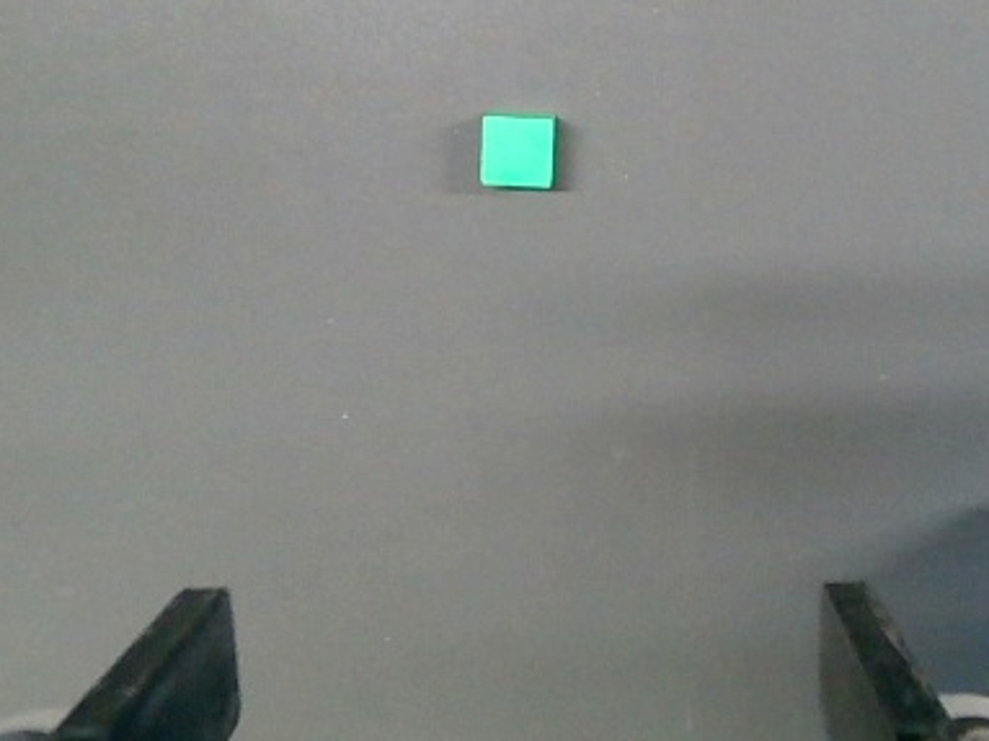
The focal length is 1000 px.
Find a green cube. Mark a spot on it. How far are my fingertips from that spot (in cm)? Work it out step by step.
Where the fingertips would meet: pixel (531, 652), depth: about 16.4 cm
Green cube: pixel (520, 145), depth: about 53.0 cm
Ahead = object depth - fingertip depth = 53.0 - 16.4 = 36.6 cm
Right of the fingertips: about -2.9 cm
Down from the fingertips: about -13.0 cm
Straight-line distance = sqrt(ahead^2 + right^2 + down^2) = sqrt(36.6^2 + (-2.9)^2 + (-13.0)^2) = 38.9 cm
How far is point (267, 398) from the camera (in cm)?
57.6
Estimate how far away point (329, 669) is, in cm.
61.2
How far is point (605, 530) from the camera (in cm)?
59.4
